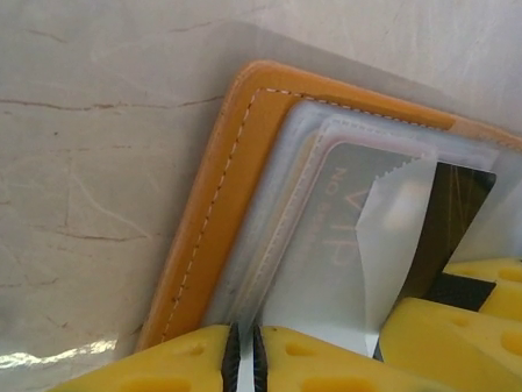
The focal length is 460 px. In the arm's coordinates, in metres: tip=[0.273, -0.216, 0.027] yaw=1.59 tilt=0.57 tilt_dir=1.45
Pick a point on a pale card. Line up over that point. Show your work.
Pale card: pixel (342, 233)
Where the gripper would land: (243, 345)
Offset right in the image ≈ 0.022 m
Offset up in the image ≈ 0.021 m
Image right, in the arm's axes = (cos(yaw), sin(yaw)) = (cos(1.59), sin(1.59)) = (-0.019, 1.000)
Image up, in the arm's axes = (-sin(yaw), cos(yaw)) = (-1.000, -0.019)
Move = offset right × image right + offset up × image up = 0.022 × (-0.019, 1.000) + 0.021 × (-1.000, -0.019) = (-0.021, 0.022) m
New position = tip + move = (0.273, -0.216) + (-0.021, 0.022) = (0.252, -0.194) m
Distance to move = √((-0.021)² + 0.022²) = 0.030 m
Lined up before the move (within 0.02 m)? 0.030 ≥ 0.02, so no
